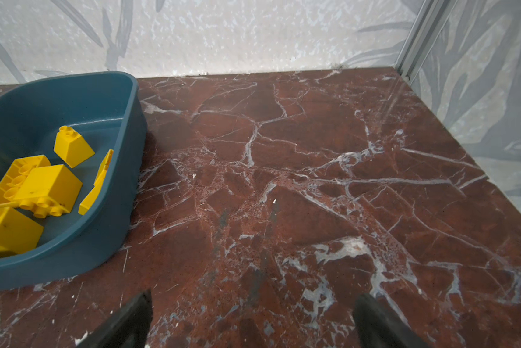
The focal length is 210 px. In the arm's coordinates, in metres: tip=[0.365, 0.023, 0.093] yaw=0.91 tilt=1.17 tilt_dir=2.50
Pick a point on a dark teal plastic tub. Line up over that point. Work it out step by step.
Dark teal plastic tub: at (89, 102)
Spot straight below the gripper: (252, 329)
Gap right in the picture ~ -0.224 m
Gap up in the picture ~ 0.253 m
Picture right, in the arm's axes = (cos(yaw), sin(yaw)) = (cos(0.91), sin(0.91)) = (0.614, 0.790)
Picture up, in the arm's axes = (-sin(yaw), cos(yaw)) = (-0.790, 0.614)
Move = gap right * picture right + gap up * picture up = -0.224 * (0.614, 0.790) + 0.253 * (-0.790, 0.614) = (-0.337, -0.022) m
Target = tip + move = (0.365, 0.023) + (-0.337, -0.022) = (0.028, 0.001) m
Length of the move = sqrt((-0.337)**2 + (-0.022)**2) = 0.338 m
Lined up before the move (within 0.02 m)? 0.338 >= 0.02, so no
